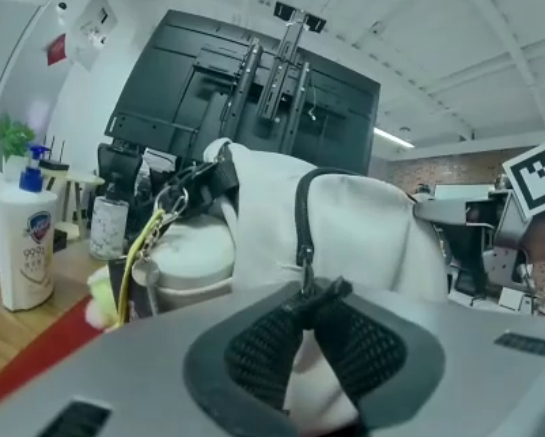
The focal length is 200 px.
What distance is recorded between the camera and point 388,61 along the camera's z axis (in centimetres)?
191.4

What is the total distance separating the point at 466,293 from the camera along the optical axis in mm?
2384

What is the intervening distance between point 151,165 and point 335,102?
1676mm

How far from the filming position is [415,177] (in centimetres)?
400.9

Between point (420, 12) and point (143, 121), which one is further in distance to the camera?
point (420, 12)

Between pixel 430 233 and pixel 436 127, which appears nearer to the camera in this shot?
pixel 430 233

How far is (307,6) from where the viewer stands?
1441 millimetres

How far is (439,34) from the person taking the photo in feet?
3.79

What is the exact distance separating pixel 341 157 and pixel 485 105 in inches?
133.46

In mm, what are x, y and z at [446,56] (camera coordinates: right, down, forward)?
(2016, -1850, 1392)

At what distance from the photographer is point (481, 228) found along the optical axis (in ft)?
0.55

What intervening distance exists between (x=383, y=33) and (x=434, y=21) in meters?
0.59

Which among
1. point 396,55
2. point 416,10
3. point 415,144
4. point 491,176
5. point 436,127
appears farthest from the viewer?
point 415,144

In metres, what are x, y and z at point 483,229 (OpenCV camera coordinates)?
(0.240, 0.025, 0.167)

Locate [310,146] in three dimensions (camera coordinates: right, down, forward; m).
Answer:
(0.165, -0.318, 0.855)

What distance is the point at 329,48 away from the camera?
1.85 m

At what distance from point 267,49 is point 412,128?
13.826 ft

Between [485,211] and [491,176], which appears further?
[491,176]

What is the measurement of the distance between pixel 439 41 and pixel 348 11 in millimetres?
1098

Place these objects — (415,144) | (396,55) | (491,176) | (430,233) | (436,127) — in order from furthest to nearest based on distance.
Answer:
(415,144)
(436,127)
(491,176)
(396,55)
(430,233)

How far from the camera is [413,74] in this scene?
194.3cm

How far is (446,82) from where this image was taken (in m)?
1.80

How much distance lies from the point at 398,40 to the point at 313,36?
1.03 metres
